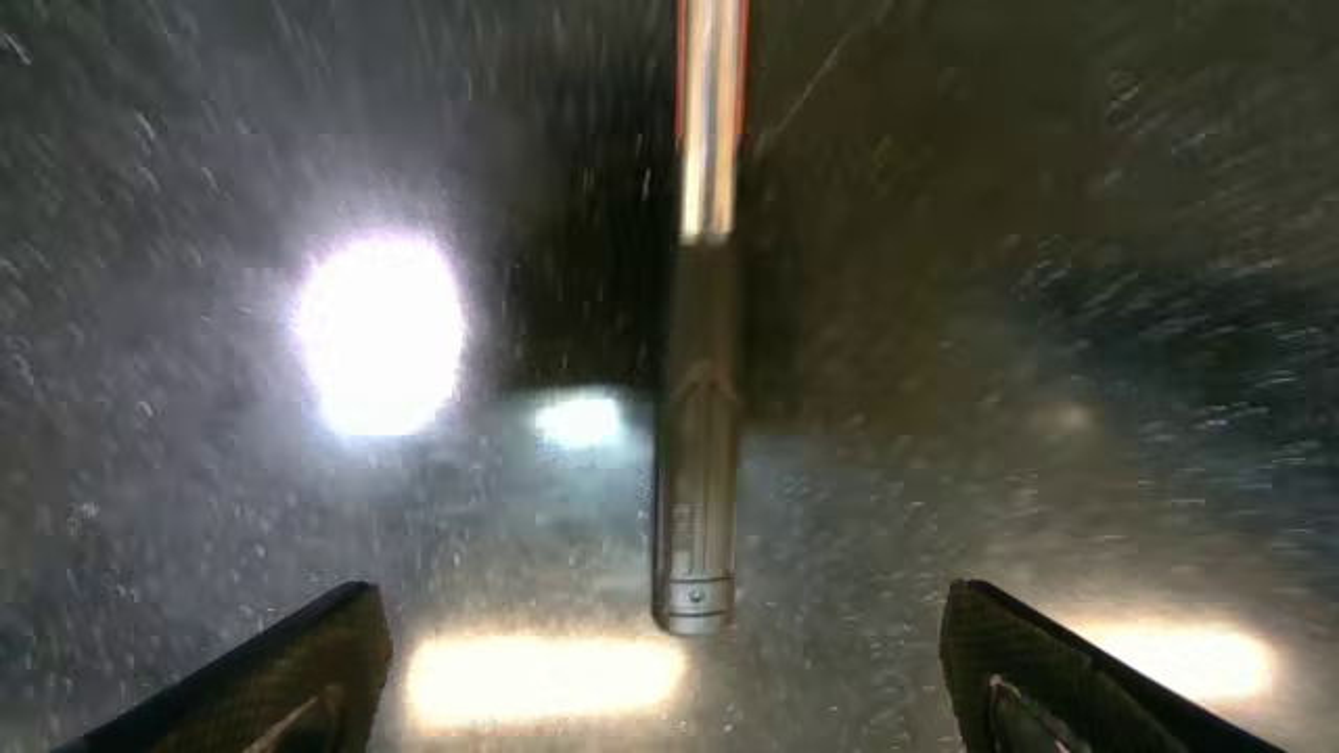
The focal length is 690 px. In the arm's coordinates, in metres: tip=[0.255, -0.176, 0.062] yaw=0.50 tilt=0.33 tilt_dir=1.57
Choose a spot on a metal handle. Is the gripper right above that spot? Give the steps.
Metal handle: at (701, 314)
Going straight down, the gripper lands at: (643, 395)
Offset right in the picture: about 0.015 m
Offset up in the picture: about 0.023 m
Picture right, in the arm's axes = (cos(yaw), sin(yaw)) = (cos(0.50), sin(0.50)) = (0.878, 0.479)
Picture up, in the arm's axes = (-sin(yaw), cos(yaw)) = (-0.479, 0.878)
Move = offset right * picture right + offset up * picture up = 0.015 * (0.878, 0.479) + 0.023 * (-0.479, 0.878) = (0.002, 0.027) m
New position = tip + move = (0.255, -0.176) + (0.002, 0.027) = (0.257, -0.149) m
Length of the move = sqrt(0.002^2 + 0.027^2) = 0.027 m
Lined up (within 0.02 m)? 0.027 >= 0.02, so no
